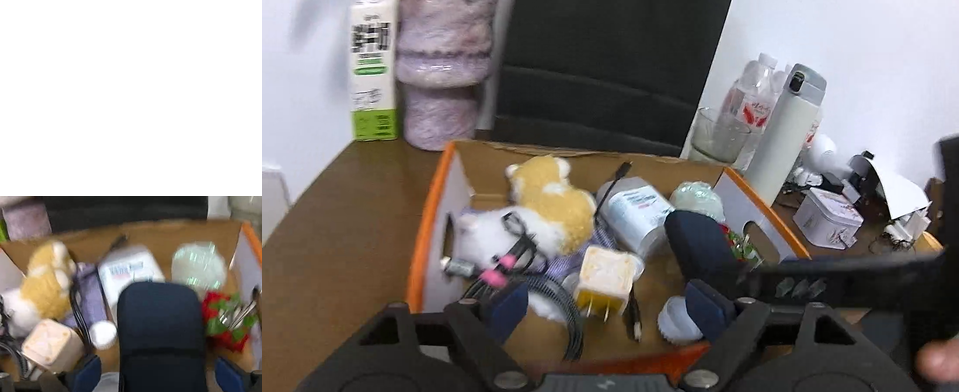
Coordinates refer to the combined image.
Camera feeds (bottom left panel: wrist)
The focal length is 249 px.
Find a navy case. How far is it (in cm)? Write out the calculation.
Location: (161, 323)
Edge pixels: (120, 355), (205, 354)
Size in the image = √((205 − 120)² + (355 − 354)²) = 85 px
Physical size ≈ 6.3 cm
Depth = focal length × physical size ÷ size in the image = 249 × 6.3 ÷ 85 = 18.5 cm
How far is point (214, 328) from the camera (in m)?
0.20
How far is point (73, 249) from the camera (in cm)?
28.2
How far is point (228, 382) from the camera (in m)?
0.11
